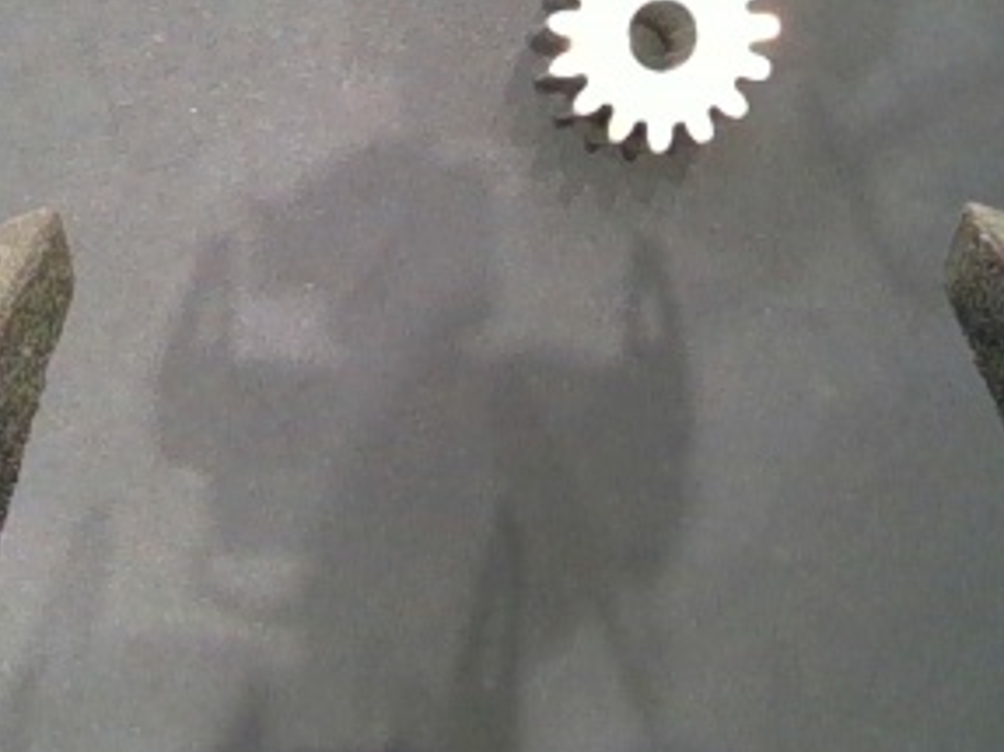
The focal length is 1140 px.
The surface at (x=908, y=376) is 0 mm above the tabletop.
